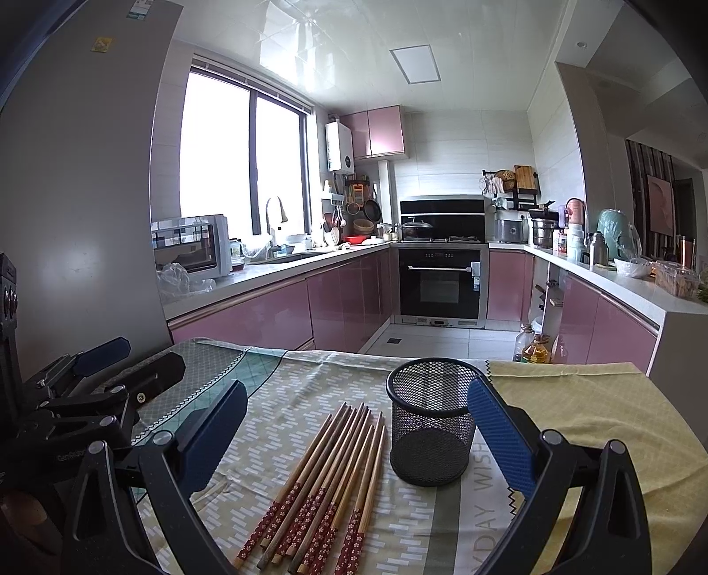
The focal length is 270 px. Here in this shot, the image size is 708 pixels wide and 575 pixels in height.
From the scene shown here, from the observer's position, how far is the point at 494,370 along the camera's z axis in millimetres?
371

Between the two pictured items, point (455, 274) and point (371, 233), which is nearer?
point (455, 274)

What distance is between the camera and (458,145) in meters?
2.376

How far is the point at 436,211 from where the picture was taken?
8.507 feet

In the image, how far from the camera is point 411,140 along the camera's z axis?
8.371 ft

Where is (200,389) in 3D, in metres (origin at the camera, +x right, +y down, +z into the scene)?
(-0.256, 0.136, 0.381)

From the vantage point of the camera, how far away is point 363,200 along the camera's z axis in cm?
283.2

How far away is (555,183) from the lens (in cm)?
166.2

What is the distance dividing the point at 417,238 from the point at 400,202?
20.43 inches

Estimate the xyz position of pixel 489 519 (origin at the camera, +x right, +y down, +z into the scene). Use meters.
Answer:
(0.111, 0.178, 0.155)

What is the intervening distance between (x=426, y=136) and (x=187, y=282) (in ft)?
9.278

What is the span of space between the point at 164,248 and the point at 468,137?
9.505ft

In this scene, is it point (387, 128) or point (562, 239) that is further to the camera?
point (387, 128)

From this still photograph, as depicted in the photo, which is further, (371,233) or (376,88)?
(371,233)

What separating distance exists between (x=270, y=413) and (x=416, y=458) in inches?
8.17

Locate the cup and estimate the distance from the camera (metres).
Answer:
[432,420], 0.187 metres

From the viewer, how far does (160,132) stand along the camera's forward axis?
2.856 feet

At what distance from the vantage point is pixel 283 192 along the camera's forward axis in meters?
2.120
